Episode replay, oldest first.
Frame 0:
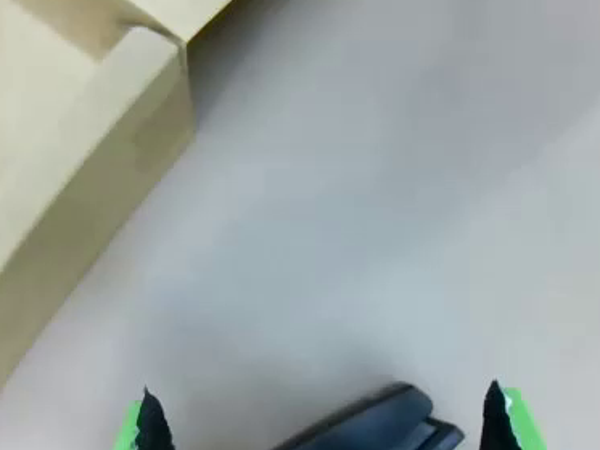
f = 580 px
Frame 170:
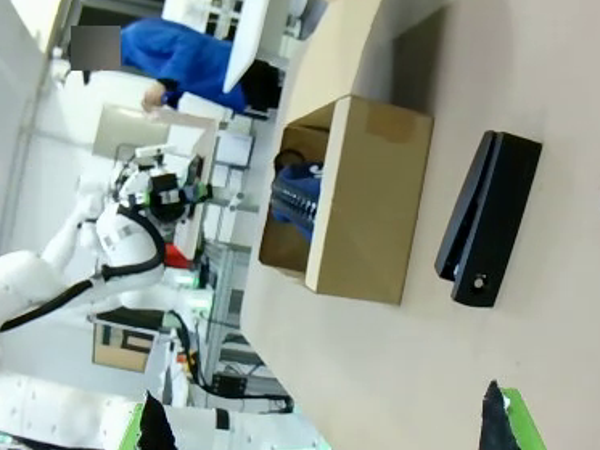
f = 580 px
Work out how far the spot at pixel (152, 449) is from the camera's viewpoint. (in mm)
140 millimetres.
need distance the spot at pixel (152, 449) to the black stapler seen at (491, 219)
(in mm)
303 millimetres.
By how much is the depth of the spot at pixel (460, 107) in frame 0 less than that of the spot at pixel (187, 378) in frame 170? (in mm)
2193 millimetres.
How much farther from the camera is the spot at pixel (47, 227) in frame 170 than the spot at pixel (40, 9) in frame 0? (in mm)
5618 millimetres.
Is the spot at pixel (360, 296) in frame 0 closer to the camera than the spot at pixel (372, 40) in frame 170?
Yep.
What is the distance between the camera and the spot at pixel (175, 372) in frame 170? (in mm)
2741 millimetres.
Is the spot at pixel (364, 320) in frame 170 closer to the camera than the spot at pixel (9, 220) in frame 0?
Nope.
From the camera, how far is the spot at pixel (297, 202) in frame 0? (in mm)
262 millimetres.
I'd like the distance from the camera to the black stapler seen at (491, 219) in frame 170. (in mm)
384 millimetres.
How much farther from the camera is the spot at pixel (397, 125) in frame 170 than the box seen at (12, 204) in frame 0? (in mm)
368 millimetres.
